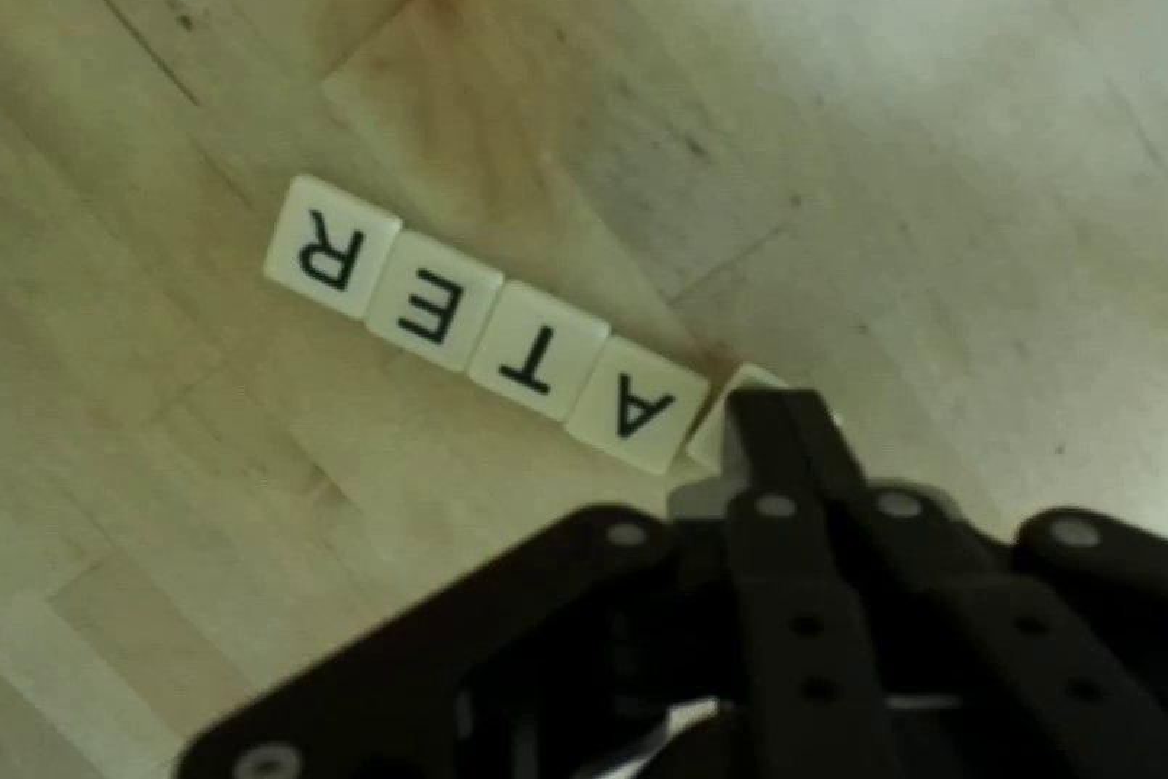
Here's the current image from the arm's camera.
Prompt: Grasp planning: width of the tile at (332, 235)? Roughly is fine.
Response: 2 centimetres.

Prompt: Depth to the tile at (332, 235), please. Roughly is fine.
Response: 17 centimetres.

